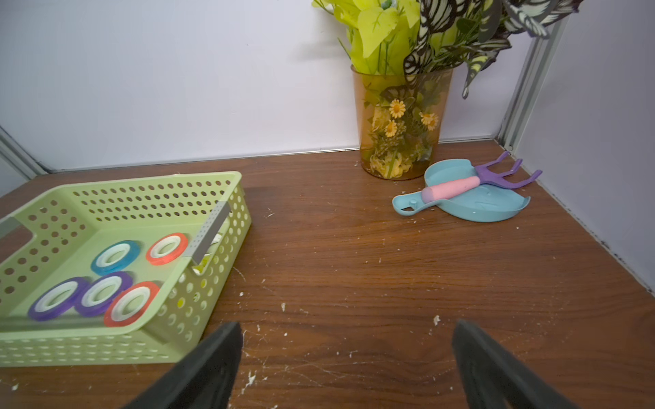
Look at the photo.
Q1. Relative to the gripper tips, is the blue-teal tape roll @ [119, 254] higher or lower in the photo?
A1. higher

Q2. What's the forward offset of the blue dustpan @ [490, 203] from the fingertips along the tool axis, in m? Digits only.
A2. 0.259

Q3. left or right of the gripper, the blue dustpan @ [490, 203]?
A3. right

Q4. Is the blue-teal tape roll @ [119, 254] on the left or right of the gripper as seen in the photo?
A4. left

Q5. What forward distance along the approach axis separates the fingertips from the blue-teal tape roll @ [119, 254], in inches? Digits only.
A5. 8.4

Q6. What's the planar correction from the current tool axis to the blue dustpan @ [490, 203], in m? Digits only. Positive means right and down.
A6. [0.227, 0.067]

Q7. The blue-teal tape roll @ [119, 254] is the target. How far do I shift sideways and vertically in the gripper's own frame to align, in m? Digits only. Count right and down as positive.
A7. [-0.337, 0.127]

